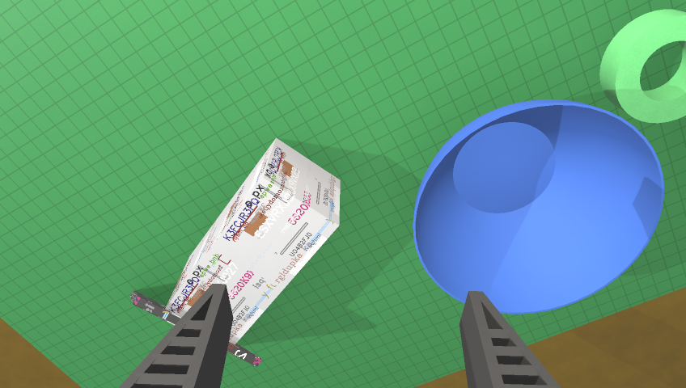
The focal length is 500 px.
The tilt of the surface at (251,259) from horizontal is 0°.
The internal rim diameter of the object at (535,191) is 12 cm.
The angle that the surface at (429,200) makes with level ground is 60°.
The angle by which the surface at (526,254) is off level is 59°.
